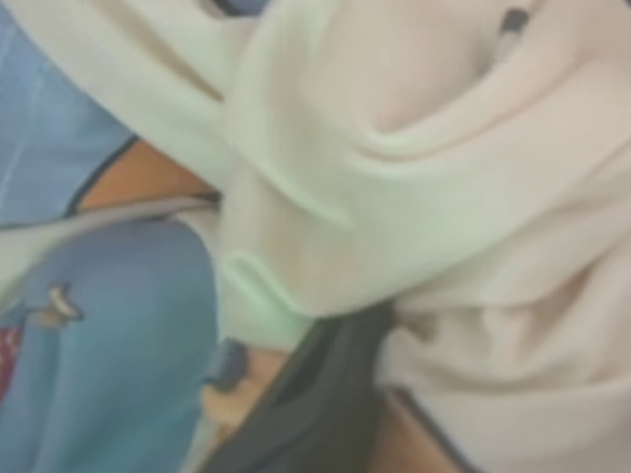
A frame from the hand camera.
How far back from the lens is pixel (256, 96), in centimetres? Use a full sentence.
Relative to the camera, pixel (256, 96) sits at a depth of 10.4 centimetres.
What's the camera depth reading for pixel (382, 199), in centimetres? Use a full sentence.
Pixel (382, 199) is at a depth of 9.1 centimetres.
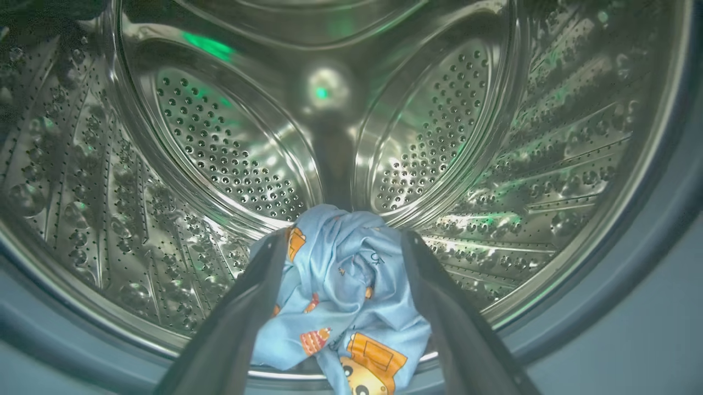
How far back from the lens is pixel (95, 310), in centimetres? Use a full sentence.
Relative to the camera, pixel (95, 310) sits at a depth of 14.7 centimetres.
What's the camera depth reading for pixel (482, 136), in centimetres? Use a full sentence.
Pixel (482, 136) is at a depth of 40.6 centimetres.
